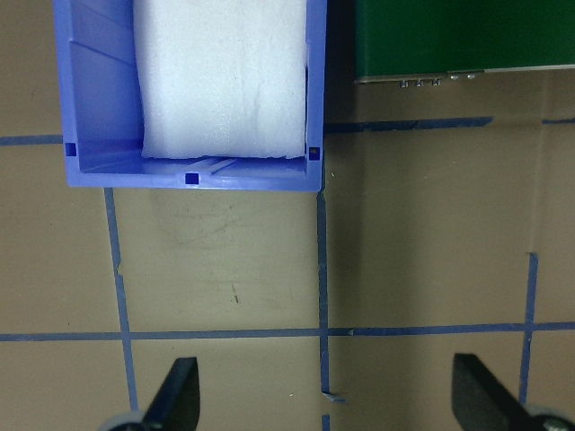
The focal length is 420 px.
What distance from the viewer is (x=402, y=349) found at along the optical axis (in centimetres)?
50.0

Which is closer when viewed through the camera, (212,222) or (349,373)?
(212,222)

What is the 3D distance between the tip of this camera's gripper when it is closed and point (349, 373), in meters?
0.378

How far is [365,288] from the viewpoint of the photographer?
486 mm

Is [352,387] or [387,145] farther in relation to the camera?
[352,387]

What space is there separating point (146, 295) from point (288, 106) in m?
0.278

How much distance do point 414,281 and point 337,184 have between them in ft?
0.476

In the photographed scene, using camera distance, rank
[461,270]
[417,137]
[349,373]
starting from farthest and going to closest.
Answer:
[349,373] > [461,270] > [417,137]

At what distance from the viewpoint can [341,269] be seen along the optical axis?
1.581 feet

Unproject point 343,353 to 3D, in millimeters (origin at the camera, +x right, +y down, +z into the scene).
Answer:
(65, 164, 503)

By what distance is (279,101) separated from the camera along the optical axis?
41.2cm

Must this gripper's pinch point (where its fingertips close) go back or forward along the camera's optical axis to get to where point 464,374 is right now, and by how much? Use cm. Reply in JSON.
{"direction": "back", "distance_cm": 2.5}

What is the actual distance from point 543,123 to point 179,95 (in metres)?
0.381

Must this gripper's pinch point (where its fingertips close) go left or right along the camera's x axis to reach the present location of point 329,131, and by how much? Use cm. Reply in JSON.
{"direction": "right", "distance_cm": 3.0}

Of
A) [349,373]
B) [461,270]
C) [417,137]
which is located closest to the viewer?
[417,137]

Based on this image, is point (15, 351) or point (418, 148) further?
point (15, 351)

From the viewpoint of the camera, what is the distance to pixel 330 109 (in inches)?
17.54

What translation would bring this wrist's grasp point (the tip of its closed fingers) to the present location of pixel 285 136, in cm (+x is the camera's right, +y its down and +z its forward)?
(-1.7, -13.9, 25.9)

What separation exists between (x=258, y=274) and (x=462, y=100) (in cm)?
29.4

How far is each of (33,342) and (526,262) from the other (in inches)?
23.45

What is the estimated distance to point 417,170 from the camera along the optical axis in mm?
456

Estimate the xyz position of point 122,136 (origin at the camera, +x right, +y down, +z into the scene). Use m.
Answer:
(-0.158, -0.076, 0.394)

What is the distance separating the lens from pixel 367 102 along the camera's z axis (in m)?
0.443

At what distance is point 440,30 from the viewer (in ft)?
1.181

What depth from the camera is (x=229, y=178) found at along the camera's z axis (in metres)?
0.320

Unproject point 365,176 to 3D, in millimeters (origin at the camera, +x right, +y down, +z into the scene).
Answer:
(83, -45, 459)

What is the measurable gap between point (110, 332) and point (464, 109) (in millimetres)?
482
